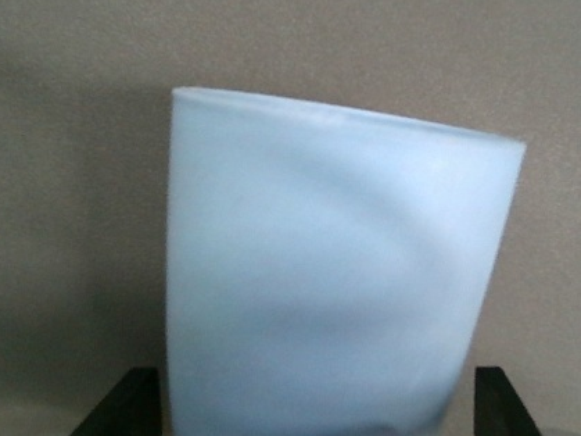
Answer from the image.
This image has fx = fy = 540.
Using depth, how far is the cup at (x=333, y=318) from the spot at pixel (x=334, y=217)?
23 mm
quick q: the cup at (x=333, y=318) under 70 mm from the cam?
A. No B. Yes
A. No
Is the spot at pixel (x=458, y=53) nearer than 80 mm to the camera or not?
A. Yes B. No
B. No
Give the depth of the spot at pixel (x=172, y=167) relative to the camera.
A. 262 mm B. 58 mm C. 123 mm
C. 123 mm
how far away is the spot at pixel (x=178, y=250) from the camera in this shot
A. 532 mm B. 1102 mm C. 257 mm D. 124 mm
D. 124 mm
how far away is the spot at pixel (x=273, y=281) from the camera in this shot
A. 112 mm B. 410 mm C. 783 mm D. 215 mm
A. 112 mm
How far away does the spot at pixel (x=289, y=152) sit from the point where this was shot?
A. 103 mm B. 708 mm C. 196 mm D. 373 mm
A. 103 mm
